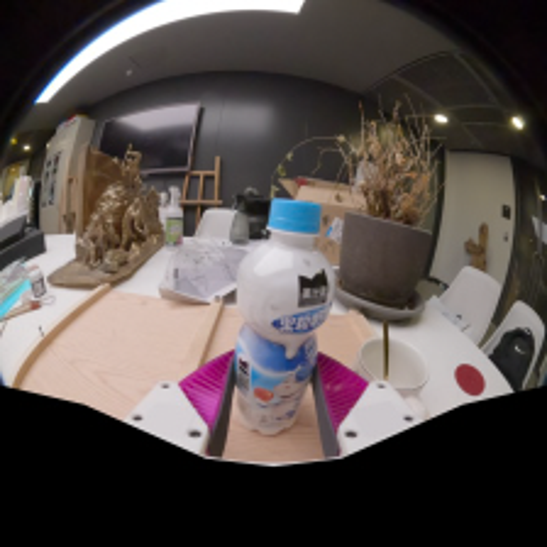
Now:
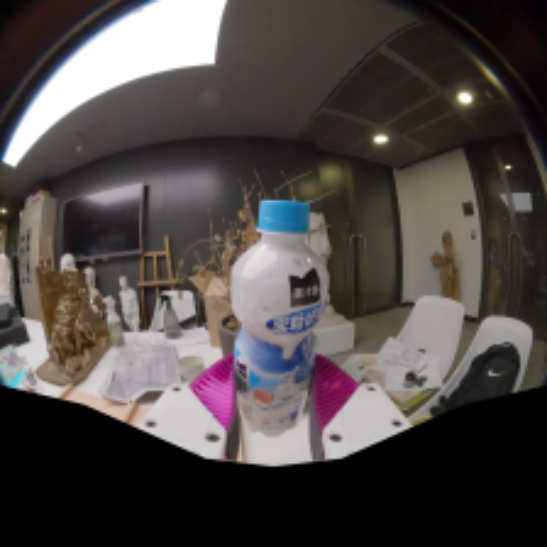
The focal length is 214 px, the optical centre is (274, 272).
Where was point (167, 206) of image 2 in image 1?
[222, 129]
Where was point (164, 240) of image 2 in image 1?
[215, 160]
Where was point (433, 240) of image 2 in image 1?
[470, 227]
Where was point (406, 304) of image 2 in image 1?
[432, 279]
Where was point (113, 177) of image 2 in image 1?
[165, 98]
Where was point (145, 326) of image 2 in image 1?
hidden
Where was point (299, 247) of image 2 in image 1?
moved
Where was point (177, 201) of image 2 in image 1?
[233, 125]
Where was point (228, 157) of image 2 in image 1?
[292, 94]
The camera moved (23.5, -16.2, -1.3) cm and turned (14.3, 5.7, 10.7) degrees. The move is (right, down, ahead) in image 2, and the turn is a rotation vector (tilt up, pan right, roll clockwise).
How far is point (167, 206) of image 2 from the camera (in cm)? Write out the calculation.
Same point in image 1: (222, 129)
Lens distortion: too large to triangulate
Estimated depth ≈ 227.3 cm
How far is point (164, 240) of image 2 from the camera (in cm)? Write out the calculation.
Same point in image 1: (215, 160)
Lens distortion: too large to triangulate
Estimated depth ≈ 224.8 cm
